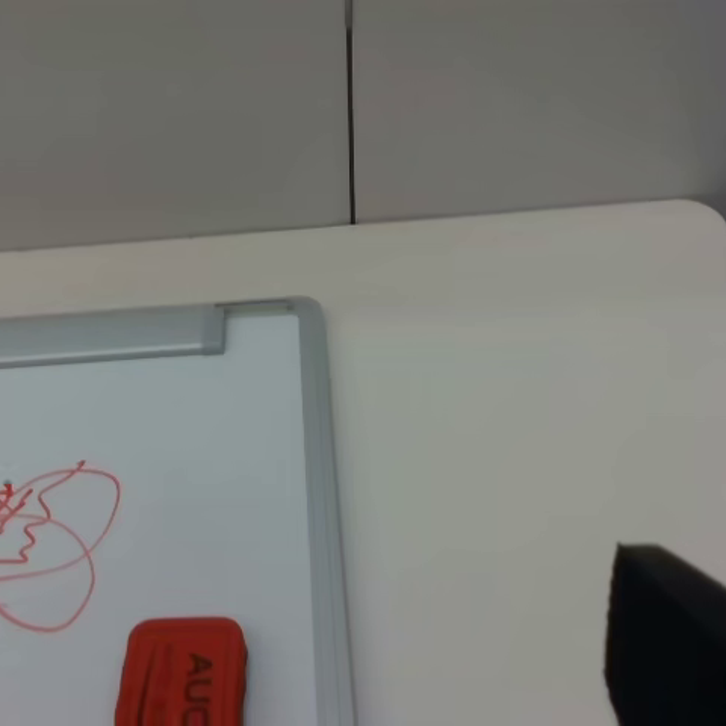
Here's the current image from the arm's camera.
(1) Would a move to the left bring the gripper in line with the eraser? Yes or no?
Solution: yes
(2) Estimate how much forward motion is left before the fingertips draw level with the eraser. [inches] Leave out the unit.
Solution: 9.7
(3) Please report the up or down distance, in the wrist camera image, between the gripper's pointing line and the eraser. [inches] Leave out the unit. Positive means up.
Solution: -8.9
